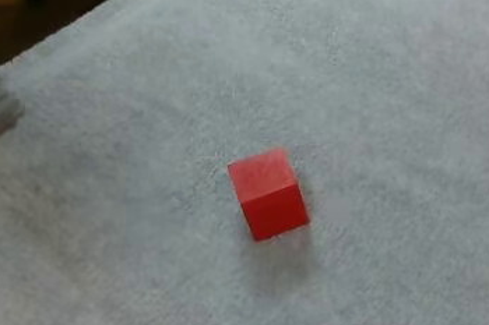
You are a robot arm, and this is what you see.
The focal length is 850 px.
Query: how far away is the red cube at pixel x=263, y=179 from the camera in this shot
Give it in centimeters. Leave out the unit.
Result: 55
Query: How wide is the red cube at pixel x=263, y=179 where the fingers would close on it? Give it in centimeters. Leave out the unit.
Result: 4
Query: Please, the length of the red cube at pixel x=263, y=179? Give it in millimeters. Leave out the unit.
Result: 53
